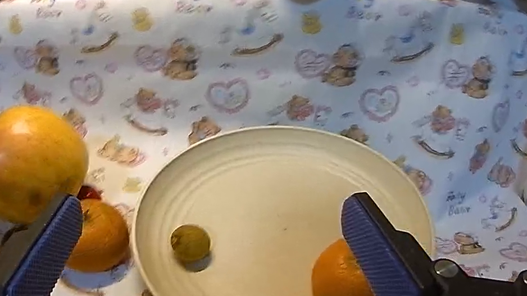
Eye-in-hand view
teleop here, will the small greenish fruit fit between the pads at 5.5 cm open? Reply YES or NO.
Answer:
YES
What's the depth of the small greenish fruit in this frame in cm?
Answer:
19
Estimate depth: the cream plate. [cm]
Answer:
27
